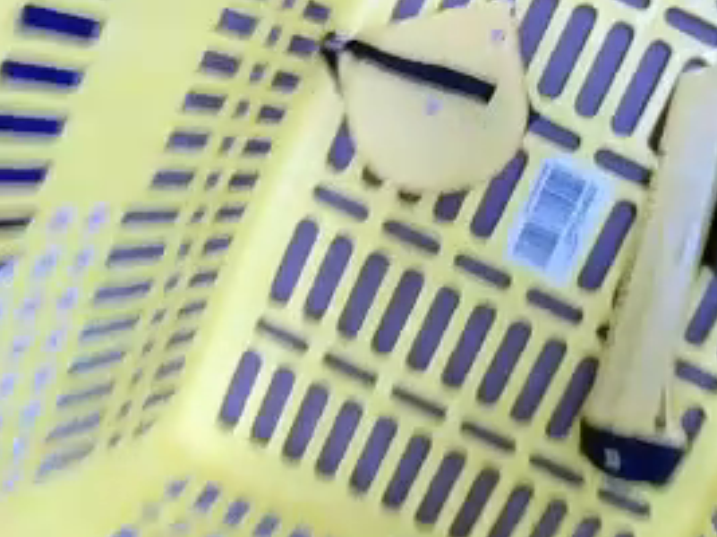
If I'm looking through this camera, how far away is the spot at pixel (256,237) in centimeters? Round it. approx. 35 cm
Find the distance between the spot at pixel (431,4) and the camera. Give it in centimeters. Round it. approx. 32 cm
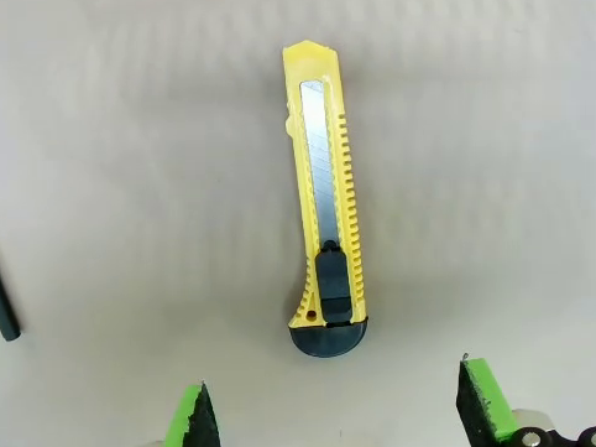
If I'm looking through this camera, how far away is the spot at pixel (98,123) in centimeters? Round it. approx. 20 cm
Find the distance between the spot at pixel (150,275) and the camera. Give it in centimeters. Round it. approx. 22 cm
